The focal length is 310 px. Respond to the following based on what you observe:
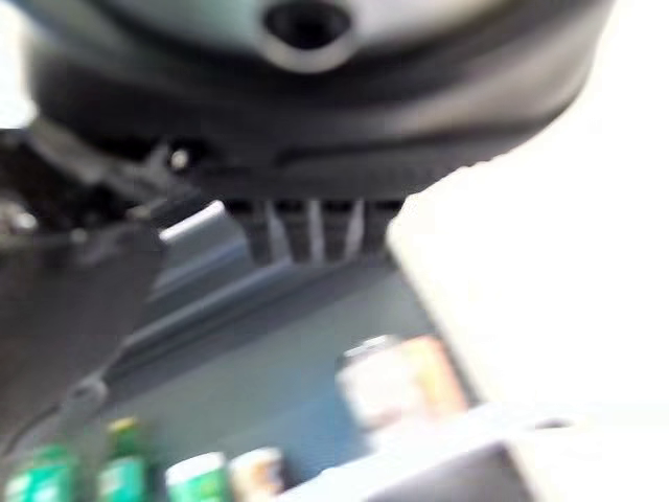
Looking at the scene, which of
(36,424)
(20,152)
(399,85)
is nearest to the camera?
(399,85)

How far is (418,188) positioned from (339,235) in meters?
0.04

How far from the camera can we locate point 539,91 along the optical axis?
0.167 feet

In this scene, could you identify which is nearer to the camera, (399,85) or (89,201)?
(399,85)

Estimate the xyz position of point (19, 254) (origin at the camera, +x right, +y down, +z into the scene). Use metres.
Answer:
(-0.072, -0.002, 0.072)

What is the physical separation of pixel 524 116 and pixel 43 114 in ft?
0.27

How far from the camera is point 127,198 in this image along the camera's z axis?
0.08 m

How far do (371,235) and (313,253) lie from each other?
2.5cm

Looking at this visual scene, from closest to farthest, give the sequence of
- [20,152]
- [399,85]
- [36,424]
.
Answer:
[399,85] → [20,152] → [36,424]

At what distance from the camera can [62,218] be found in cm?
7.6

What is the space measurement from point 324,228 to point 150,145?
0.184 ft

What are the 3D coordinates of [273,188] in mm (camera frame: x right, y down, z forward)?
(-13, -16, 69)

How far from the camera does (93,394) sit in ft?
0.36

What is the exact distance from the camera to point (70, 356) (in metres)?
0.09

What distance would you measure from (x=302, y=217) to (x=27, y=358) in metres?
0.08

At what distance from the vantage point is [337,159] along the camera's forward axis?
61mm

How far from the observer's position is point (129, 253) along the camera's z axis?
9.0 centimetres

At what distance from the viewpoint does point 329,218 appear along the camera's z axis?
101 millimetres

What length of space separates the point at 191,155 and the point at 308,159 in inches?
0.90

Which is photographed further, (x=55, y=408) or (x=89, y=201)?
(x=55, y=408)

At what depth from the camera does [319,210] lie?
98mm

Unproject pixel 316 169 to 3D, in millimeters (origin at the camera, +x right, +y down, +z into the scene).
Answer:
(-3, -19, 64)
